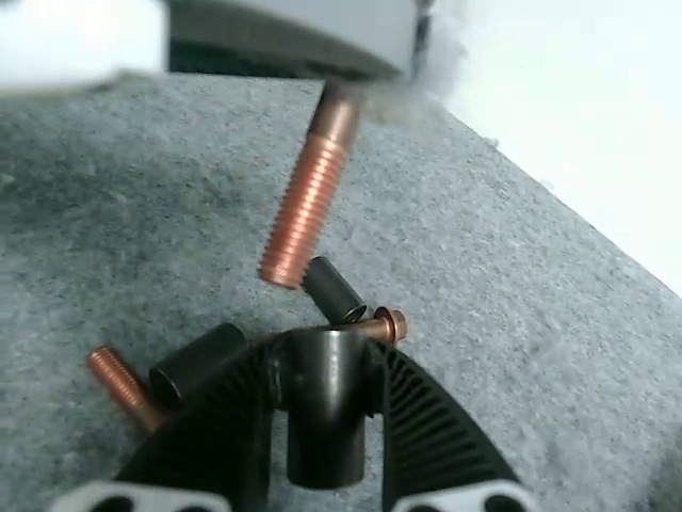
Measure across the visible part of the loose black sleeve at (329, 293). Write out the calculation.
True span ~ 1.8 cm
Opposite edges: (317, 305), (345, 281)
Span in pixels = sqrt((345 - 317)**2 + (305 - 281)**2) = 37 px
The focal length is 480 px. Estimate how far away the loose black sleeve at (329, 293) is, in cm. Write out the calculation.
Depth = focal length * true span / span in pixels = 480 * 1.8 / 37 = 23.4 cm
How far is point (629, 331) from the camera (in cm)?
32.5
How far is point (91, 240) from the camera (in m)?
0.21
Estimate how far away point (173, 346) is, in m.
0.19
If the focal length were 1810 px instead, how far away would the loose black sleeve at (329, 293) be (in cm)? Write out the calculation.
Depth = focal length * true span / span in pixels = 1810 * 1.8 / 37 = 88.1 cm
